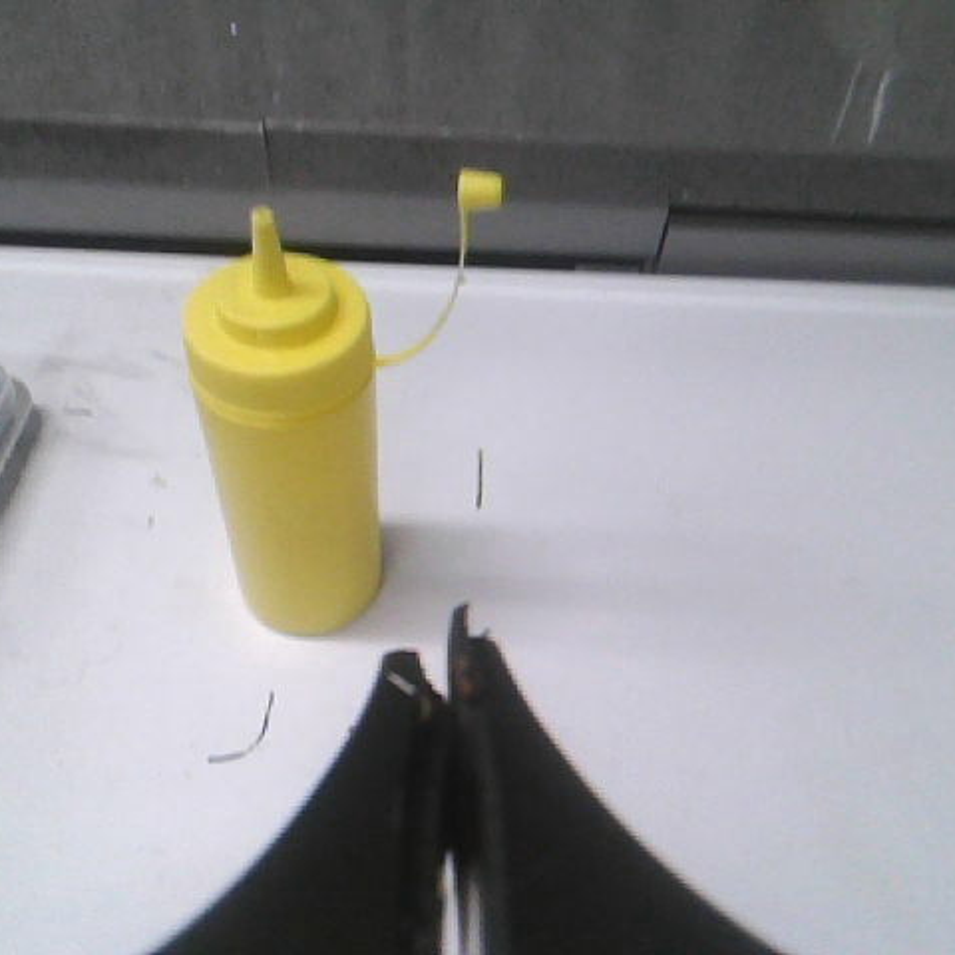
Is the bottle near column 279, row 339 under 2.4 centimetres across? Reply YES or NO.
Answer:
NO
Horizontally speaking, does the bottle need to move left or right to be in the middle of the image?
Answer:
right
